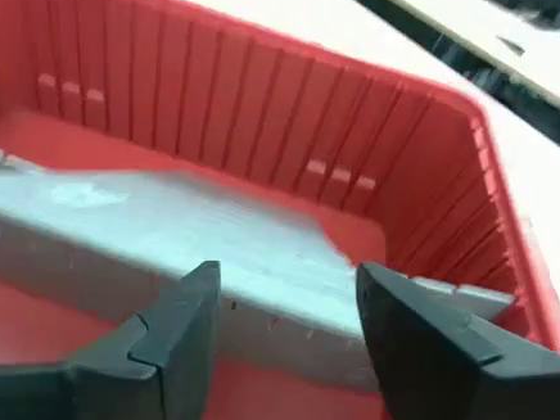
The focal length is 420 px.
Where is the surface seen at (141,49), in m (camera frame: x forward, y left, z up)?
(0.454, 0.153, 0.178)

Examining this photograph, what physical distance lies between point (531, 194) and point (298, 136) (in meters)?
0.511

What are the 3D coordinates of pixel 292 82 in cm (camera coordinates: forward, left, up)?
(45.1, -1.3, 13.7)

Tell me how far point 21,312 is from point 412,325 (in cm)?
40.4

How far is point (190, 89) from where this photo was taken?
473 mm

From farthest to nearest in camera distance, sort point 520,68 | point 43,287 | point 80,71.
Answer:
point 520,68 → point 80,71 → point 43,287

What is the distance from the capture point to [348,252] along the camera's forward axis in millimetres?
508

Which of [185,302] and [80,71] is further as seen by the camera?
[80,71]

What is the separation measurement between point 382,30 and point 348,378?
3.442 feet

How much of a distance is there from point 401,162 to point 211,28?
25.8 centimetres

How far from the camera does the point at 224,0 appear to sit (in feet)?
3.124

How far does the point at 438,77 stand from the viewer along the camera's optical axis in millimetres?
1031

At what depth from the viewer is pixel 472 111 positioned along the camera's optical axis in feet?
1.390

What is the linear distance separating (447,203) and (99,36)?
407 millimetres

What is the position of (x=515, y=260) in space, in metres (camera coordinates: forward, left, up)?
(0.289, -0.159, -0.034)

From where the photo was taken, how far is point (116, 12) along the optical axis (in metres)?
0.432

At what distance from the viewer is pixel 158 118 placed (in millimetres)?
508

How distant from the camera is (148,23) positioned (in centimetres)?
43.4

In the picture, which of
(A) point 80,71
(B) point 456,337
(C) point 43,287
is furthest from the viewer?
(A) point 80,71

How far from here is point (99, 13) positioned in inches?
17.09

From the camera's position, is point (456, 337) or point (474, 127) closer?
point (456, 337)

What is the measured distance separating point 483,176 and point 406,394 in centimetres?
32.0

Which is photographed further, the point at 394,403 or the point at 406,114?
the point at 406,114
